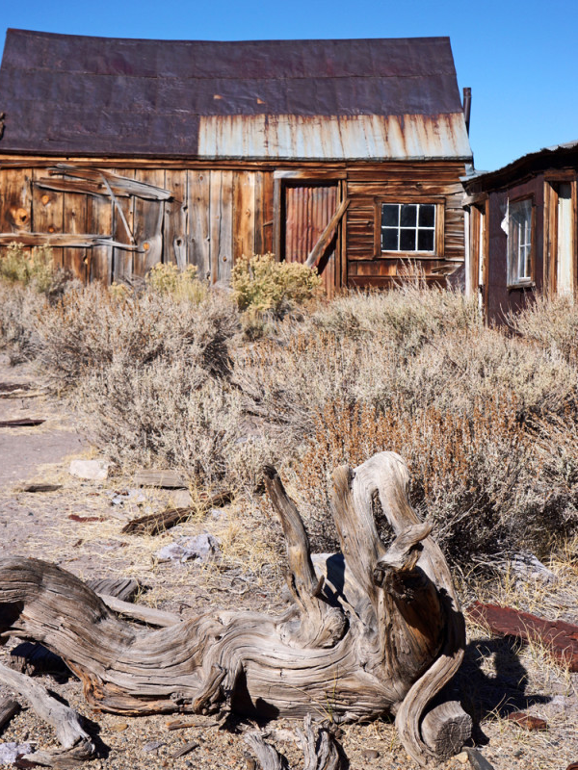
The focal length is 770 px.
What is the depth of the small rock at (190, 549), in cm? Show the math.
Edge pixels: (153, 554), (219, 550)
True size ~ 37.2 cm
Apparent size = sqrt((219 - 153)**2 + (554 - 550)**2) = 66 px
Distance = focal length * true size / apparent size = 770 * 37.2 / 66 = 434.0 cm
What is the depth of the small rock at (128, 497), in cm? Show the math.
Edge pixels: (110, 498), (146, 497)
True size ~ 25.4 cm
Apparent size = sqrt((146 - 110)**2 + (498 - 497)**2) = 36 px
Distance = focal length * true size / apparent size = 770 * 25.4 / 36 = 543.3 cm
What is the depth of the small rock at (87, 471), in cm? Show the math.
Edge pixels: (69, 468), (109, 471)
True size ~ 31.2 cm
Apparent size = sqrt((109 - 69)**2 + (471 - 468)**2) = 40 px
Distance = focal length * true size / apparent size = 770 * 31.2 / 40 = 600.6 cm
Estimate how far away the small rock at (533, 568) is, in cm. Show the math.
Edge pixels: (510, 568), (556, 576)
True size ~ 23.7 cm
Apparent size = sqrt((556 - 510)**2 + (576 - 568)**2) = 47 px
Distance = focal length * true size / apparent size = 770 * 23.7 / 47 = 388.3 cm
